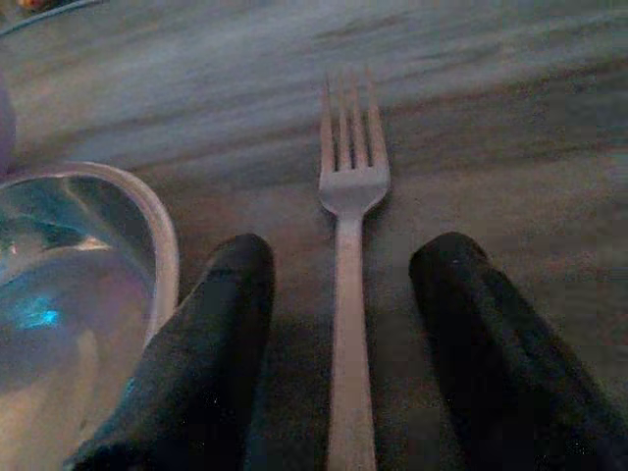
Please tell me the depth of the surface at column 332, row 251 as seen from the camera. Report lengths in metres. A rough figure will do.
About 0.12 m
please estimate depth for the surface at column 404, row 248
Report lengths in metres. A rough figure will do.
About 0.11 m
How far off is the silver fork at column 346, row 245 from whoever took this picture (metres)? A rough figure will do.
About 0.11 m
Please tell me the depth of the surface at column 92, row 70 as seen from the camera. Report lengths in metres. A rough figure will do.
About 0.25 m
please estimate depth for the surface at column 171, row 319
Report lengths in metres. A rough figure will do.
About 0.07 m
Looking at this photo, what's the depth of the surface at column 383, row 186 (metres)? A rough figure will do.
About 0.12 m
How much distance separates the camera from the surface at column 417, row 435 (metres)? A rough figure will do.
About 0.08 m
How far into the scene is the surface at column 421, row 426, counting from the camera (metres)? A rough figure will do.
About 0.08 m
